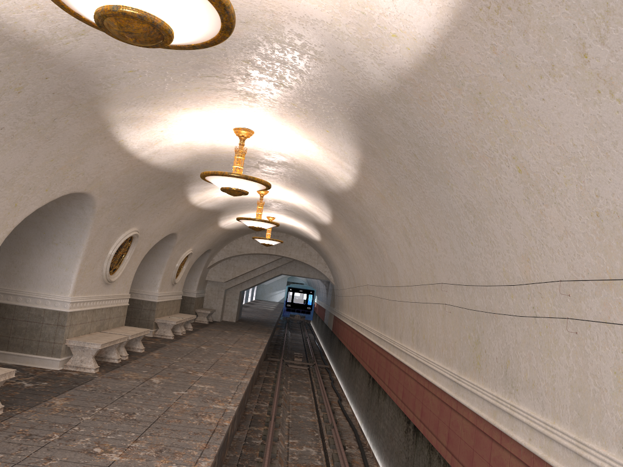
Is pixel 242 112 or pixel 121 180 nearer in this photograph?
pixel 242 112

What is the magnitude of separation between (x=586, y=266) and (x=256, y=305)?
41.3 meters

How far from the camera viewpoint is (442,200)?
514 centimetres

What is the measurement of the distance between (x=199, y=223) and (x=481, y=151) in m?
11.9

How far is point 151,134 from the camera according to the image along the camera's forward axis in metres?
7.37

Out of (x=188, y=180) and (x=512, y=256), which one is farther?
(x=188, y=180)

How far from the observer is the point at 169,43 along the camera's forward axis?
2885mm

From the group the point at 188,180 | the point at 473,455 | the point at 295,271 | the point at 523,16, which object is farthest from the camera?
the point at 295,271

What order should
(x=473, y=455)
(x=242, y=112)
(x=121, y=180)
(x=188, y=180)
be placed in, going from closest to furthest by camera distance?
(x=473, y=455)
(x=242, y=112)
(x=121, y=180)
(x=188, y=180)

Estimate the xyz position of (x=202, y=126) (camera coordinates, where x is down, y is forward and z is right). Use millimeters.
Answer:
(-1492, 7540, -1526)

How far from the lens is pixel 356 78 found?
15.1 ft

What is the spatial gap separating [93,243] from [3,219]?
298 centimetres

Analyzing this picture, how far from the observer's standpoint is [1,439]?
5.42 metres

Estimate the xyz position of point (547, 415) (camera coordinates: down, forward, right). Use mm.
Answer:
(1256, 3719, 1629)

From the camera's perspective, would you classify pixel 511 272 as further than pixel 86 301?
No

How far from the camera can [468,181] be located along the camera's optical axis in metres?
4.33

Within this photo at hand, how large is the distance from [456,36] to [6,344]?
893cm

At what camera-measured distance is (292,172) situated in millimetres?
9744

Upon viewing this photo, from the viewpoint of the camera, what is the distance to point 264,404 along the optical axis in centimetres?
1321

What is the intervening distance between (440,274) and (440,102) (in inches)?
108

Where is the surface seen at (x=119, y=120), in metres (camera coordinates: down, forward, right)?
(-1.37, 6.55, -2.33)

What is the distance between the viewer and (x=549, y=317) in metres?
3.69

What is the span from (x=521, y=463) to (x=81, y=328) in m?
8.15
